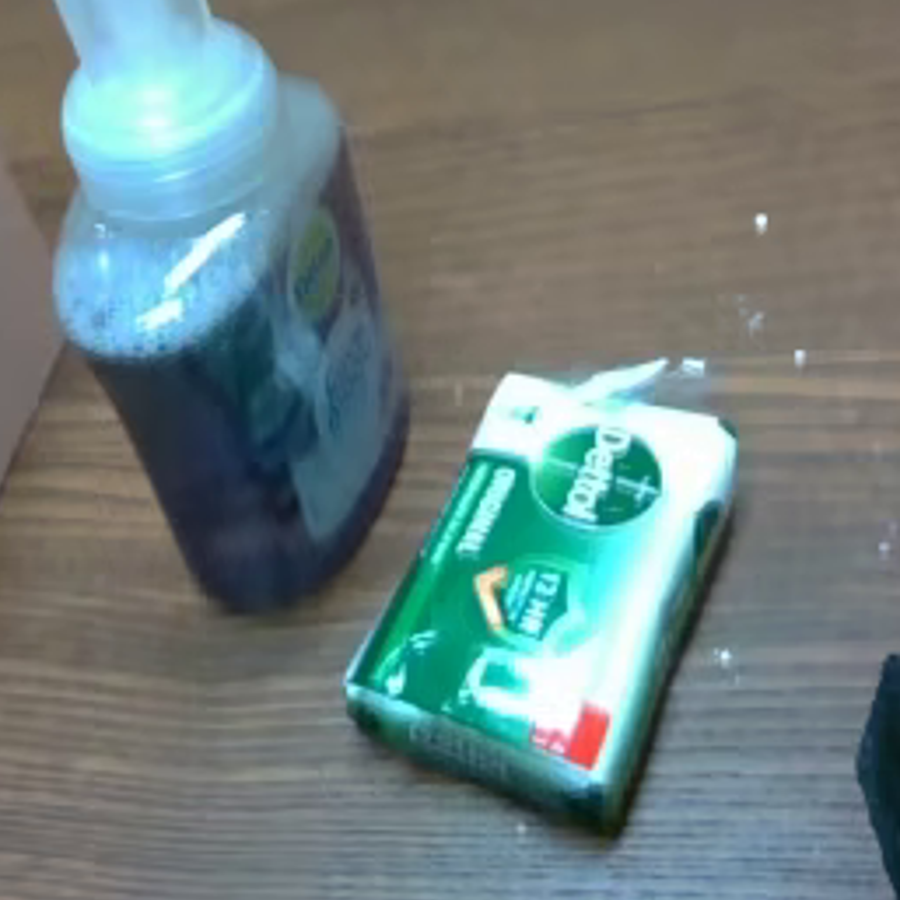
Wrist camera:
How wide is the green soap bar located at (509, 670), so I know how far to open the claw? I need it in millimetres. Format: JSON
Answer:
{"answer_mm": 54}
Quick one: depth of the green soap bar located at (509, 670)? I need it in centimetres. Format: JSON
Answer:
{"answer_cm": 21.9}
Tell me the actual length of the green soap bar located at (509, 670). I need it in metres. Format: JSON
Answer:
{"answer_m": 0.085}
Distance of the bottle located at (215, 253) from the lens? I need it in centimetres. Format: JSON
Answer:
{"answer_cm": 21.3}
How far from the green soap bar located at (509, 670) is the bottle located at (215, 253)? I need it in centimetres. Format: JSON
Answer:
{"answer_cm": 9.8}
